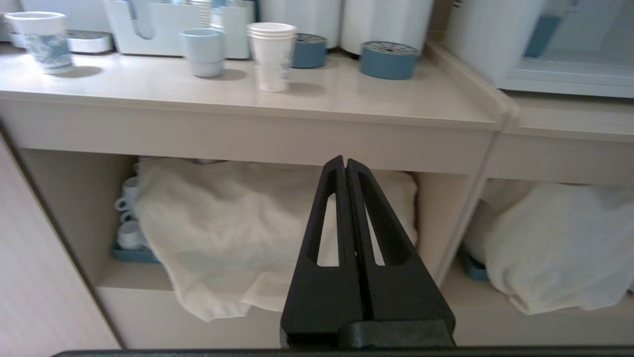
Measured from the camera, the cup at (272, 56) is fifty-two centimetres away.
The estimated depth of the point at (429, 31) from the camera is ninety-eight centimetres.
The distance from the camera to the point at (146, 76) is fifty-nine centimetres.
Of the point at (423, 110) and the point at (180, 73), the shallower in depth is the point at (423, 110).
